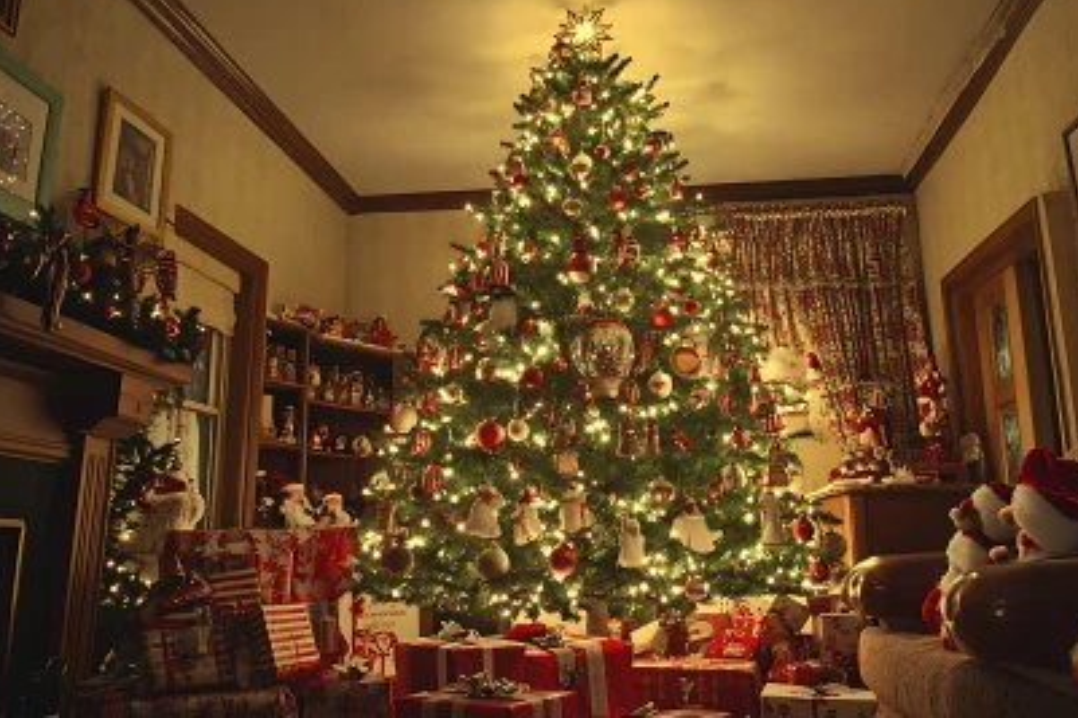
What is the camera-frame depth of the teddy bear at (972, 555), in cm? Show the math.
Opposite edges: (985, 484), (940, 635)
True span across the line of sight ≈ 39.5 cm
Span in the image = √((985 - 940)² + (635 - 484)²) = 158 px
Focal length ≈ 920 px
Distance = focal length × true span / span in the image = 920 × 39.5 / 158 = 230.0 cm
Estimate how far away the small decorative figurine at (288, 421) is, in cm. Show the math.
Opposite edges: (287, 404), (287, 443)
True span across the line of sight ≈ 20.7 cm
Span in the image = 443 - 404 = 39 px
Distance = focal length × true span / span in the image = 920 × 20.7 / 39 = 488.3 cm
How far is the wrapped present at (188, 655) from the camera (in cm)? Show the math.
Opposite edges: (144, 658), (233, 659)
True span across the line of sight ≈ 22.9 cm
Span in the image = √((233 - 144)² + (659 - 658)²) = 89 px
Distance = focal length × true span / span in the image = 920 × 22.9 / 89 = 236.7 cm
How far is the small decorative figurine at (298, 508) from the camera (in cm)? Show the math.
Opposite edges: (290, 482), (301, 528)
True span across the line of sight ≈ 21.7 cm
Span in the image = √((301 - 290)² + (528 - 482)²) = 47 px
Distance = focal length × true span / span in the image = 920 × 21.7 / 47 = 424.8 cm
